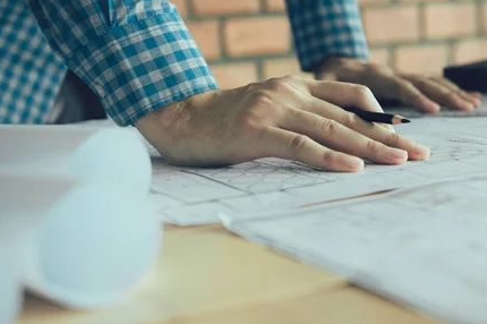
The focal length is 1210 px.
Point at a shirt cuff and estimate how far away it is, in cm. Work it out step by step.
Location: (144, 67)
Edges: (78, 76), (202, 57)
Span in the image = sqrt((202 - 78)**2 + (76 - 57)**2) = 125 px
True span ~ 12.1 cm
Distance from the camera = focal length * true span / span in the image = 1210 * 12.1 / 125 = 117.1 cm
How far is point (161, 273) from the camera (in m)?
0.82
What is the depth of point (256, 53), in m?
2.15
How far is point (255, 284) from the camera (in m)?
0.80
